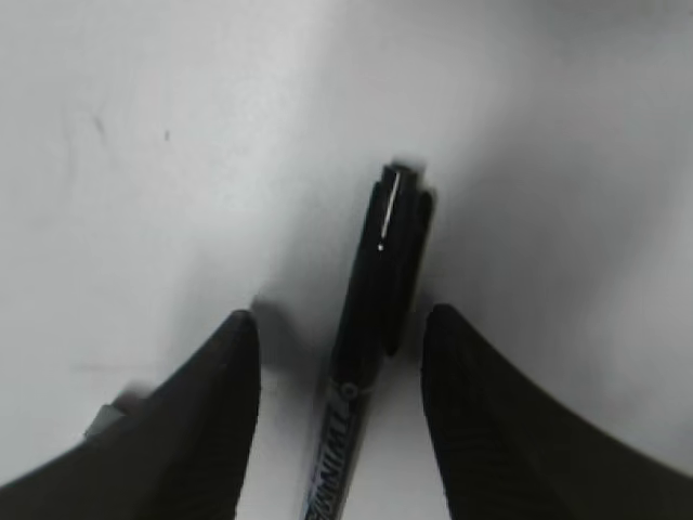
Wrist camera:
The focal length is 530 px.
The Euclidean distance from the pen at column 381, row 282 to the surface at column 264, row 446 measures 5.3 cm.
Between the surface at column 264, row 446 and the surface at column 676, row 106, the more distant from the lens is the surface at column 264, row 446.
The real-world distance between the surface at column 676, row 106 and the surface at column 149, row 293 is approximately 11.4 cm.
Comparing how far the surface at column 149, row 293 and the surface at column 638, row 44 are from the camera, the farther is the surface at column 149, row 293.
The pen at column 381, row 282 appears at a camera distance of 11.0 cm.
